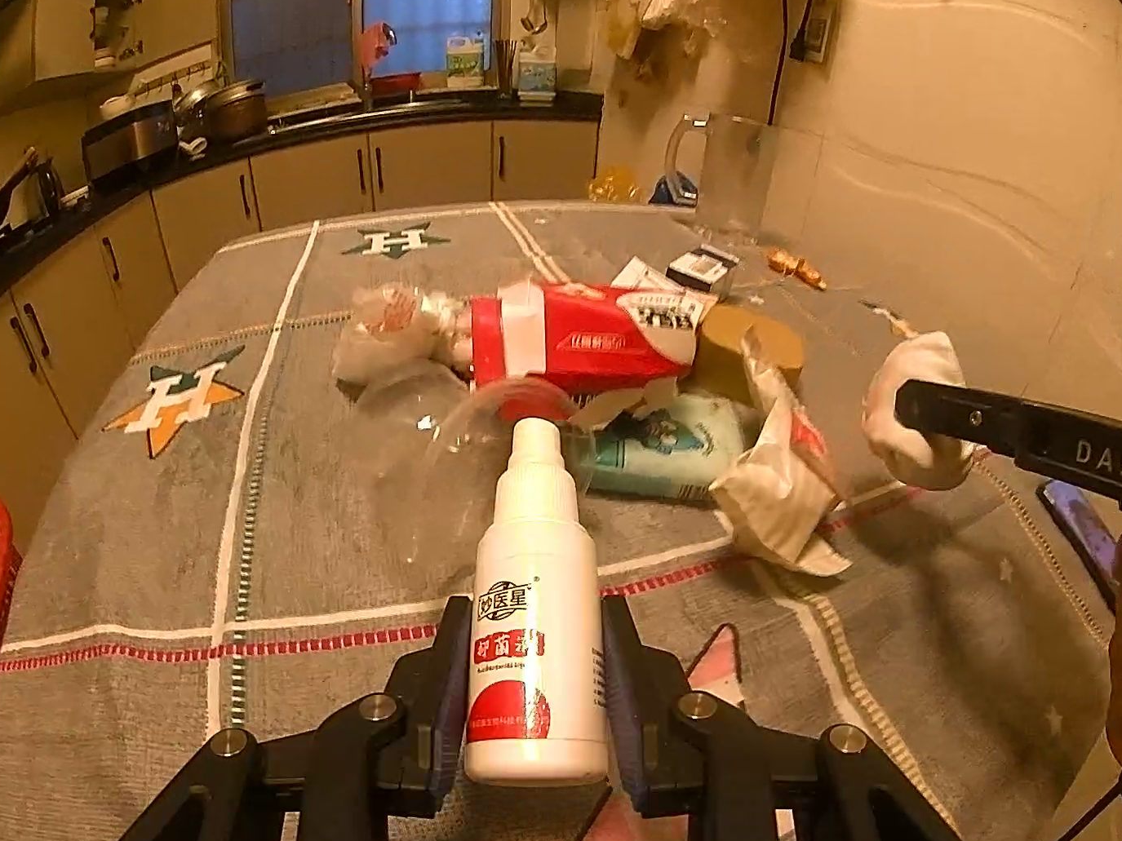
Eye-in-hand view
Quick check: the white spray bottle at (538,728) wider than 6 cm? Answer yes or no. No.
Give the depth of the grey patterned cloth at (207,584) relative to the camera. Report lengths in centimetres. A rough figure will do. 16 cm.
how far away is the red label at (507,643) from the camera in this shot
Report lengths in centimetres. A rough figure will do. 10 cm.
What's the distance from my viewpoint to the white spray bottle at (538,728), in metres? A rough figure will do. 0.09 m.
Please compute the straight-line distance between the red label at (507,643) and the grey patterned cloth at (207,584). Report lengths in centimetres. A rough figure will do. 14 cm.
